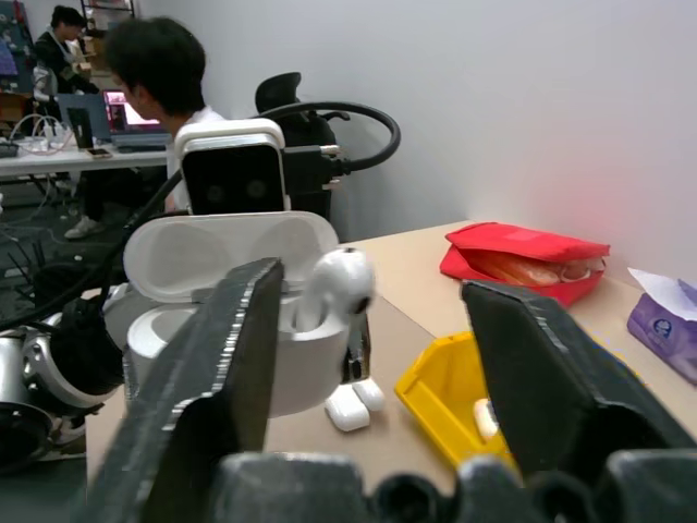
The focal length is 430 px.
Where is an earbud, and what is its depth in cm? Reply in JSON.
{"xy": [340, 288], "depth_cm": 10.8}
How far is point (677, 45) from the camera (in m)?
0.575
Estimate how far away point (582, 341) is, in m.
0.067
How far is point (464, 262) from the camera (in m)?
0.677
